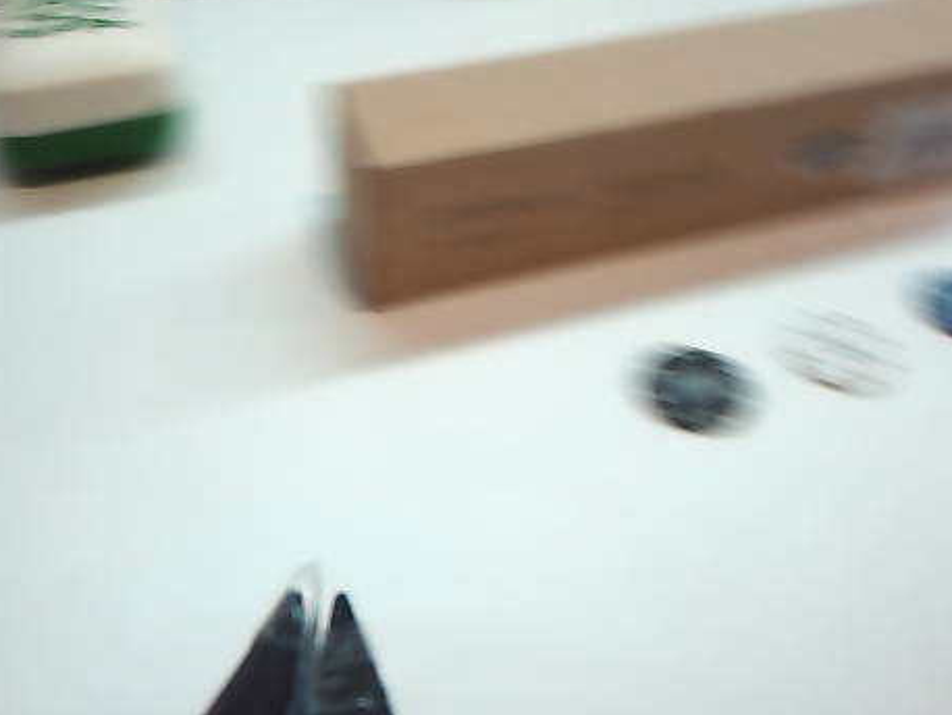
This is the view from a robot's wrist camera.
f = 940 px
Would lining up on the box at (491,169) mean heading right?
Yes.
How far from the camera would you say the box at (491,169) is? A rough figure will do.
0.34 m.
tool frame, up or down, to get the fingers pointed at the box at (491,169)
Down.
